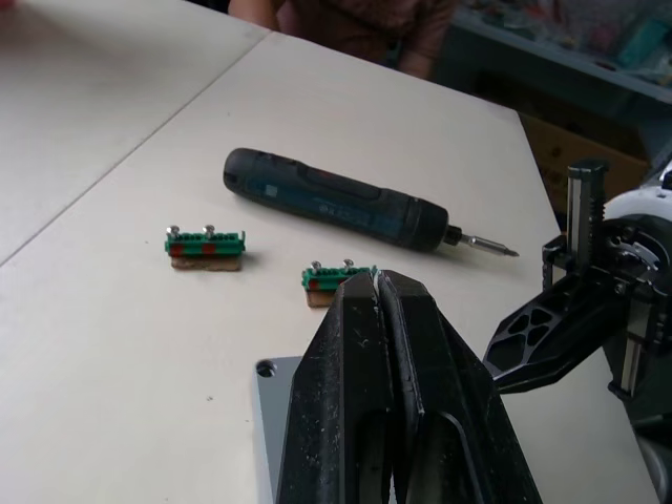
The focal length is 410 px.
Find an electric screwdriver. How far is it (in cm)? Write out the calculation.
Location: (347, 201)
Edges: (223, 166), (517, 255)
Apparent size = sqrt((517 - 223)^2 + (255 - 166)^2) = 307 px
Physical size ≈ 23.8 cm
Depth = focal length * physical size / apparent size = 410 * 23.8 / 307 = 31.8 cm
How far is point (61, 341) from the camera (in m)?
0.21
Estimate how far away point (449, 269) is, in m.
0.33
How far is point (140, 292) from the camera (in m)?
0.24
